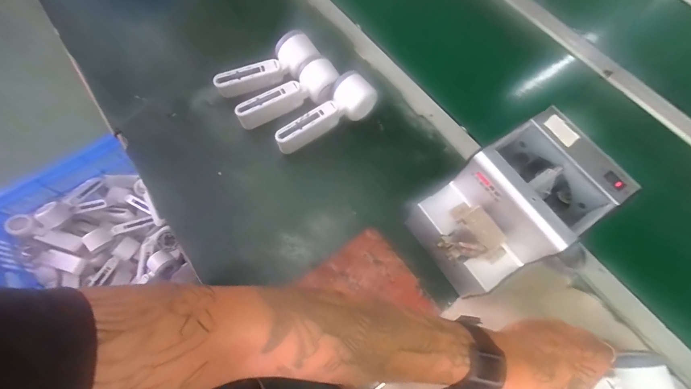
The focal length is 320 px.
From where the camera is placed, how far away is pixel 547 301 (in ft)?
1.372

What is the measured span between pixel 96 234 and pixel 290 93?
25.71 inches

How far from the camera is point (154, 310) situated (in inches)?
8.18

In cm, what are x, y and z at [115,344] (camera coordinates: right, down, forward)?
(-13.2, 8.6, 18.4)

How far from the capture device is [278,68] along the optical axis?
1.586 ft

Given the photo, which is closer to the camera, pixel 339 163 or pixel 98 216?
pixel 339 163

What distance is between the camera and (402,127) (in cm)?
50.2

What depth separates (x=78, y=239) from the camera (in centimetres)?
76.2

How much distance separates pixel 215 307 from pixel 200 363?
0.036 meters

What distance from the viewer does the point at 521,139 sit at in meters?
0.376

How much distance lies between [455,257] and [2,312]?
0.372 metres

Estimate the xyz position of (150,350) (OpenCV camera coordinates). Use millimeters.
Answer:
(-117, 94, 193)

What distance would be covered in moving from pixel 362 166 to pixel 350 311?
10.22 inches

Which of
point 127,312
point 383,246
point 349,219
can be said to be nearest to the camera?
point 127,312

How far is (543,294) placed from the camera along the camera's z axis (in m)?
0.422

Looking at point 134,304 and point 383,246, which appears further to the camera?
point 383,246

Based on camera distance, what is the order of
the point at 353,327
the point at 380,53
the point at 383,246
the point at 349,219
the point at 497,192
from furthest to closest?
the point at 380,53 > the point at 349,219 > the point at 383,246 > the point at 497,192 > the point at 353,327

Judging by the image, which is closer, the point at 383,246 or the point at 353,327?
the point at 353,327

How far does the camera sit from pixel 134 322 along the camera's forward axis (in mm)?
197

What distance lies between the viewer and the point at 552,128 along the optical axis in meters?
0.343

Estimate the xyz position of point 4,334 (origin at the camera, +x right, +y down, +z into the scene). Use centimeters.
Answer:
(-20.5, 8.4, 19.3)

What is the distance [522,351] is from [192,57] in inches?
33.95

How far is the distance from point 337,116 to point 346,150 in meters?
0.051
